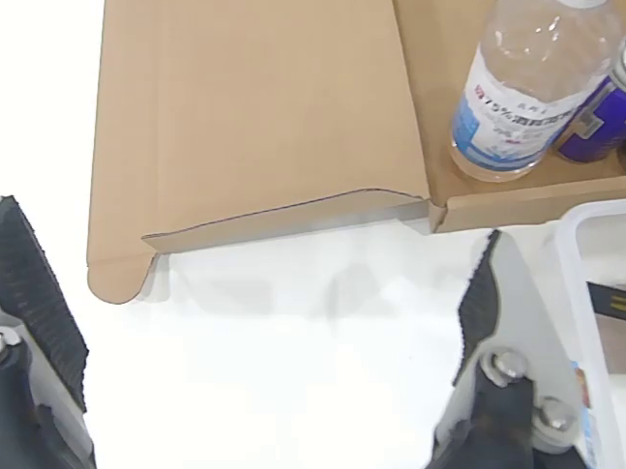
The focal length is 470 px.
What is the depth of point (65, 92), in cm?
44.4
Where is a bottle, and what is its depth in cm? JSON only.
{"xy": [553, 33], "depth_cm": 21.2}
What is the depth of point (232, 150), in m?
0.360
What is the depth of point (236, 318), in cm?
35.5
